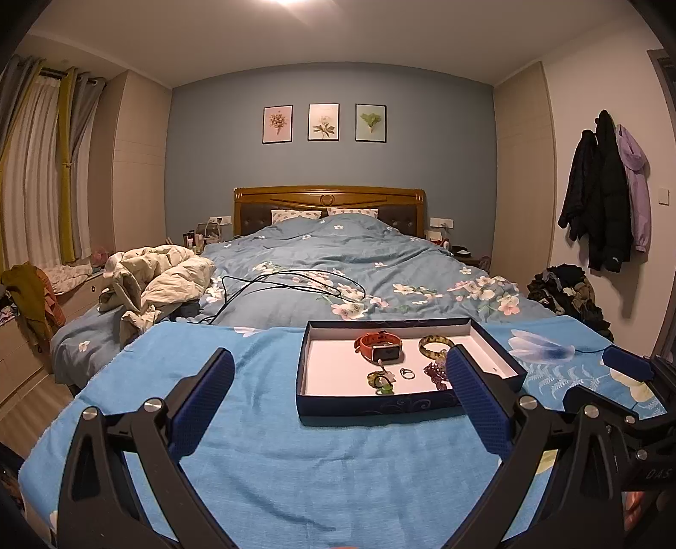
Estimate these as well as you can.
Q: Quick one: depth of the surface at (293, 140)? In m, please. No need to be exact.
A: Depth: 2.26 m.
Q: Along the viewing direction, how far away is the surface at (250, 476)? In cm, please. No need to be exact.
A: The surface at (250, 476) sits about 17 cm away.
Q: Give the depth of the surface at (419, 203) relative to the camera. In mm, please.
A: Looks like 2344 mm.
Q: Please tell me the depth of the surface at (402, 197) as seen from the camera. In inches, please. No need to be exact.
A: Its depth is about 92 in.
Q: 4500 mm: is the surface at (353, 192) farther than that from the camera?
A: Nope
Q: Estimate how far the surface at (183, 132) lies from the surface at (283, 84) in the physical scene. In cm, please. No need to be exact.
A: It comes to 121 cm.
